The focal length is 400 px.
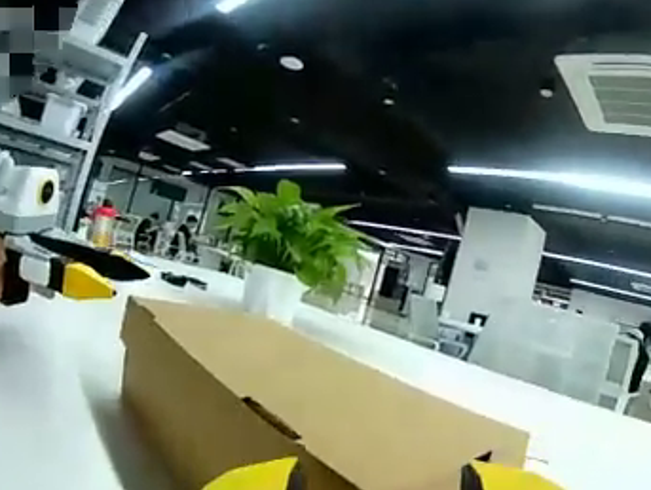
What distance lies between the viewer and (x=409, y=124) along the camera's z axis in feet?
13.022

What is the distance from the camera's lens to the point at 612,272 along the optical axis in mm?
4430

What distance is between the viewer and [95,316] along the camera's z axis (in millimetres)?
528

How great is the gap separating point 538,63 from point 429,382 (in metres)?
2.587

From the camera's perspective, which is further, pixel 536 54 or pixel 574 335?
pixel 536 54

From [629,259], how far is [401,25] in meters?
4.438

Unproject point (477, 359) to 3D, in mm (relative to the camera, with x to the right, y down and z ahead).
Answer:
(501, 377, 1217)

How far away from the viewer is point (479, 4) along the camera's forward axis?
2.045m

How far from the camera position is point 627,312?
417.7cm

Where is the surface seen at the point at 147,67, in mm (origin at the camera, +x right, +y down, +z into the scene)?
(-2110, -2095, 4014)

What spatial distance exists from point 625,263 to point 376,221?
3.580 meters

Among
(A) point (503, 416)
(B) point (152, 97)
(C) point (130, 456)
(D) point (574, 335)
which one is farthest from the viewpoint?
(B) point (152, 97)

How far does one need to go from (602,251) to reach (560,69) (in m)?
3.711

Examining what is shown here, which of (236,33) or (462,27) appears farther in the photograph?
(236,33)

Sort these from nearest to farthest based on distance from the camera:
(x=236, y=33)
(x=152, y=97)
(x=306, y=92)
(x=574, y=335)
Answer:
(x=574, y=335) < (x=236, y=33) < (x=306, y=92) < (x=152, y=97)

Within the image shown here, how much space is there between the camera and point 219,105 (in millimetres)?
4698

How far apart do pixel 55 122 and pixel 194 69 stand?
223.0 cm

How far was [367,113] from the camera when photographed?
400.3 cm

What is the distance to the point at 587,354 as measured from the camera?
3.257ft

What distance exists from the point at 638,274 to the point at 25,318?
19.658 feet

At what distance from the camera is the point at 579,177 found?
3.459 m

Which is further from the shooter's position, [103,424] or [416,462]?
[103,424]

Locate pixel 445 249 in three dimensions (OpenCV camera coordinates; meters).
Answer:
(1.596, 0.051, 5.192)
